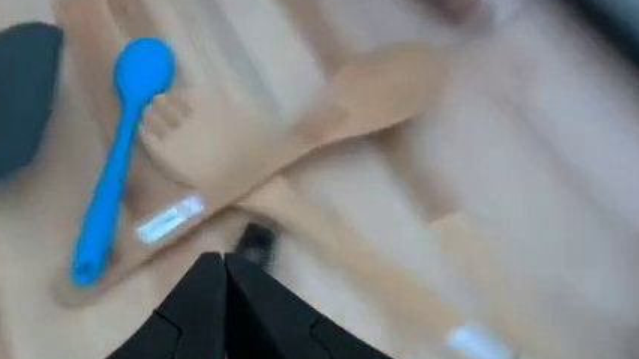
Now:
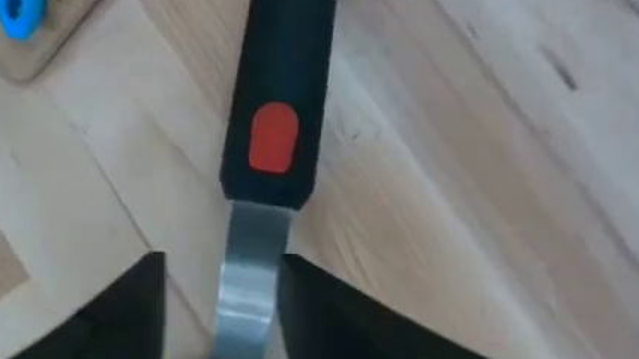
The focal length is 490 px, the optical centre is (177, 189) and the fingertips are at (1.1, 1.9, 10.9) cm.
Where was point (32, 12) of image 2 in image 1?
[91, 275]
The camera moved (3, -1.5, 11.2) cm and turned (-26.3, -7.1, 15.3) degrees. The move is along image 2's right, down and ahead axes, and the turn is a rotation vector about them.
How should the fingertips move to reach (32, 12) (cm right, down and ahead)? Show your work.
In image 1: (91, 275)
Lens distortion: small
Corrected for the turn = (91, 275) rotated by (26.3, 7.1, -15.3) degrees = (147, 60)
Shift in x = 147 - 32 = 115 px
Pixels from centre = 147 - 177 = -30 px
Depth = (focal length * move right - pixels from centre * move ahead) / shift = (490 * 3 - (-30) * 11.2) / 115 = (1470 - (-336)) / 115 = 1806 / 115 = 15.7 cm
Right of the camera = (x - centre x) * depth / focal length = (32 - 177) * 15.7 / 490 = -4.6 cm
Down from the camera = (y - centre y) * depth / focal length = (12 - 189) * 15.7 / 490 = -5.7 cm
From the fingertips = (right, down, depth) - fingertips = (-4.6, -5.7, 15.7) - (1.1, 1.9, 10.9) = (-5.7, -7.6, 4.8) cm
If I closed now, would that point be between the fingertips? no
